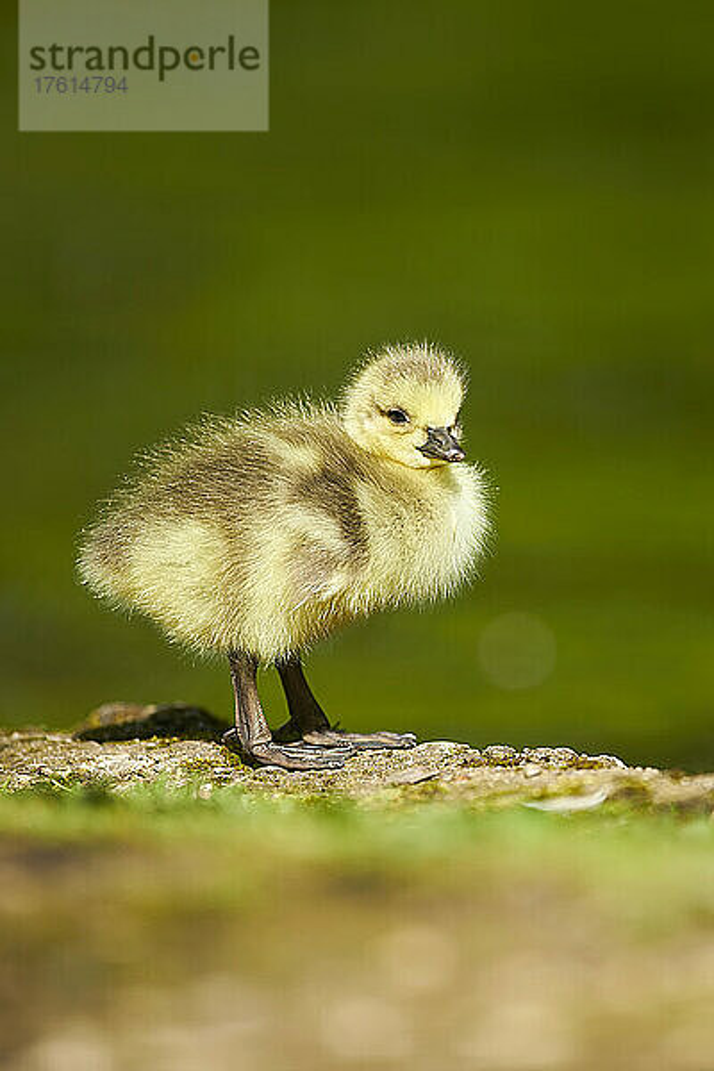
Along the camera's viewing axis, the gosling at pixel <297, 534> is 85.0 cm out.
